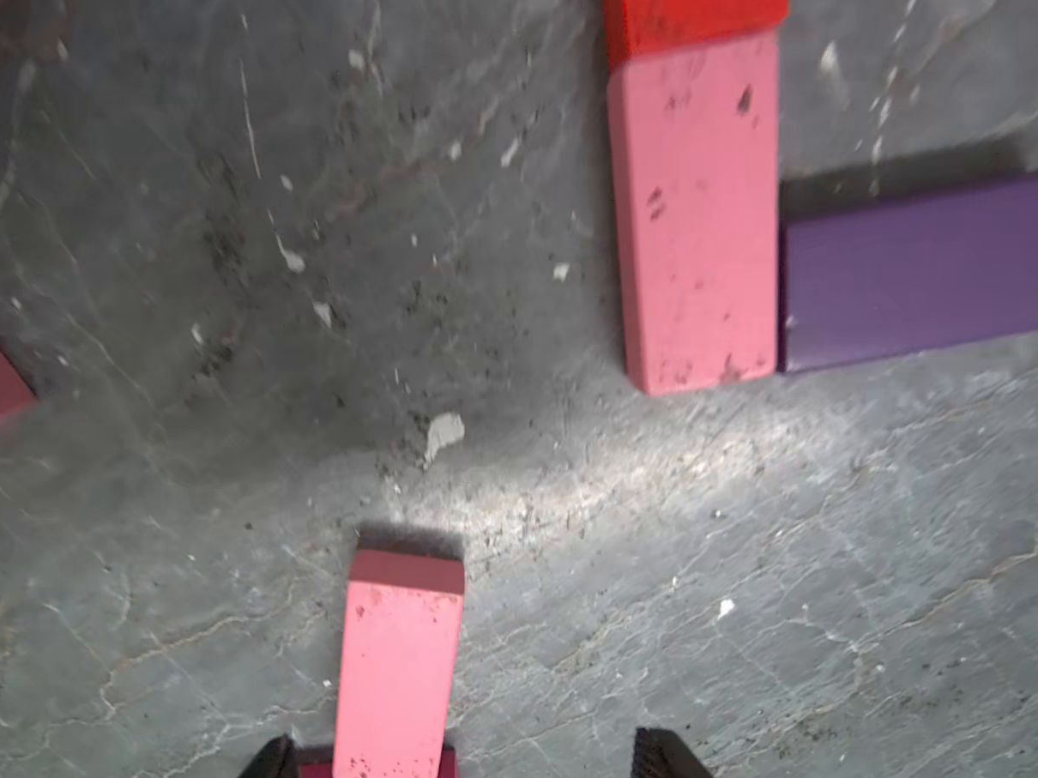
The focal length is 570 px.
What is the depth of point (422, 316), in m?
0.133
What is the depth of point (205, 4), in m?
0.114
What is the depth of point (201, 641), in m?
0.160
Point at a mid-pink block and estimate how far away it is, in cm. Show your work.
Position in the image: (690, 100)
Endpoints: (617, 216), (776, 211)
Apparent size = √((776 - 617)² + (216 - 211)²) = 159 px
True size ≈ 3.0 cm
Depth = focal length × true size / apparent size = 570 × 3.0 / 159 = 10.8 cm
